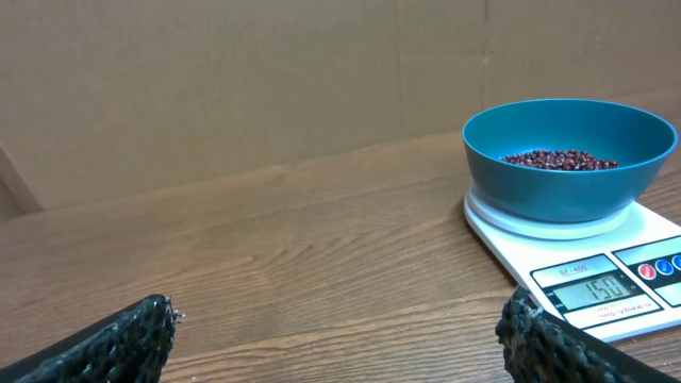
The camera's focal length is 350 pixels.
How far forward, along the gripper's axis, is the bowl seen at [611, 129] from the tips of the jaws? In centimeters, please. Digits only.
26.9

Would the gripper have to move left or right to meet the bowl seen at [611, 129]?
right

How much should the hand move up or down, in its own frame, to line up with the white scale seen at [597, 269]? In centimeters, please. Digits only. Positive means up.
-10.5

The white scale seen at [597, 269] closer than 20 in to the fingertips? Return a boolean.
true

